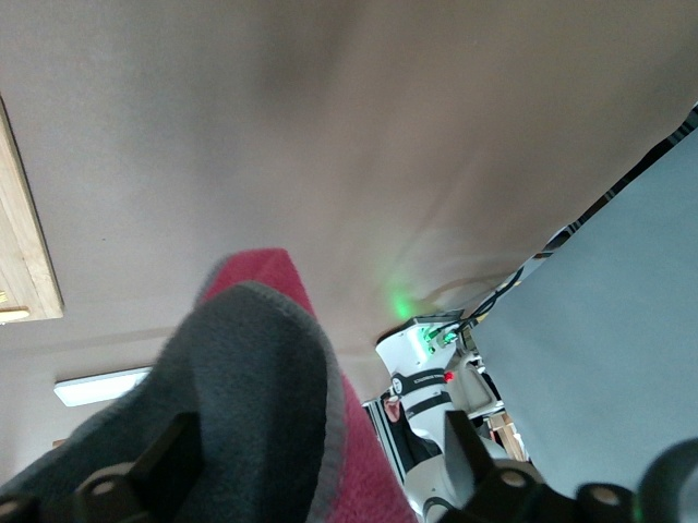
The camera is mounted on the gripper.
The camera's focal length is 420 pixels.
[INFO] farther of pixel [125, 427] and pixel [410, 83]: Pixel [410, 83].
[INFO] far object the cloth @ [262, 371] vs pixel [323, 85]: Pixel [323, 85].
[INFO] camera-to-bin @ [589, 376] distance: Not in view.
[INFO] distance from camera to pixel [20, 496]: 10.0 centimeters.
